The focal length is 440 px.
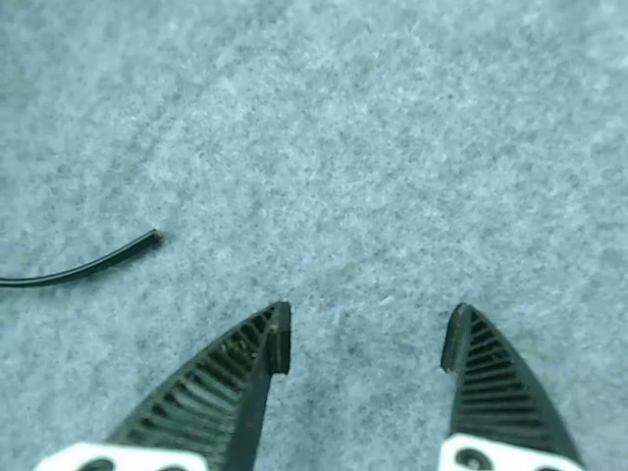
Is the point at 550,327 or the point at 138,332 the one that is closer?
the point at 550,327

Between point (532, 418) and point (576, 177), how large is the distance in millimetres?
69

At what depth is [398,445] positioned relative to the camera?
0.128 metres

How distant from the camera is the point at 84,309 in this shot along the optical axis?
14.9cm

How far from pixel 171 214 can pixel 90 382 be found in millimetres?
61

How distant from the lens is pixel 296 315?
0.442 feet

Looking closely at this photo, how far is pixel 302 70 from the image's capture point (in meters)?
0.139

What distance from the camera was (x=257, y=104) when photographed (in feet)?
0.464

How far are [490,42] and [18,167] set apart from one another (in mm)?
163

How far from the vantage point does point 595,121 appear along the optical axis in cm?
12.0

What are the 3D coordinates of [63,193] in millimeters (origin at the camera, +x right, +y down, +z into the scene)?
(-91, -15, 154)

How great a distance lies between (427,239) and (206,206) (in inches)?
2.76

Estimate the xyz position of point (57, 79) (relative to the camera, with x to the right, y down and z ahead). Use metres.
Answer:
(-0.095, -0.055, 0.158)

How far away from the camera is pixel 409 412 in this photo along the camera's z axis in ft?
0.418

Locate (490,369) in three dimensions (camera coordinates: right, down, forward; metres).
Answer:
(0.035, 0.028, 0.095)

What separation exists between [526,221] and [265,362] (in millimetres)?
79

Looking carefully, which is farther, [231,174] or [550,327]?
[231,174]

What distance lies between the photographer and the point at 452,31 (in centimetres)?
13.0

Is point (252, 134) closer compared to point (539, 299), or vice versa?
point (539, 299)

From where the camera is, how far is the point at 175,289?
0.467 feet

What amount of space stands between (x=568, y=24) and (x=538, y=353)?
0.091m
